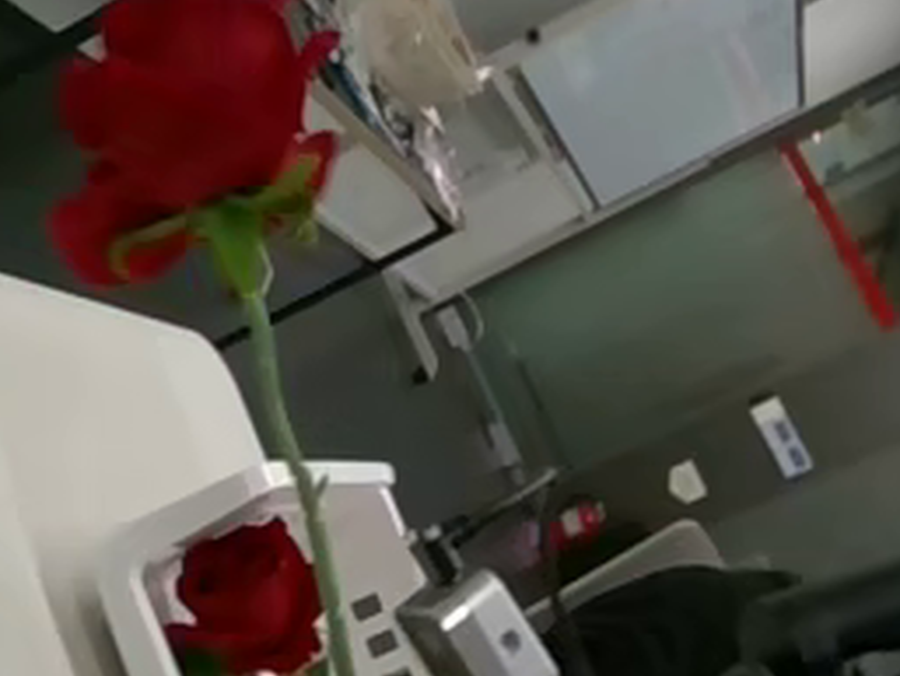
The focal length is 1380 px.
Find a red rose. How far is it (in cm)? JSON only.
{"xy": [260, 593], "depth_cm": 71.3}
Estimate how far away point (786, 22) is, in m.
4.388
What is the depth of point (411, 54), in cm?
301.3
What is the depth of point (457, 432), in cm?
543.7
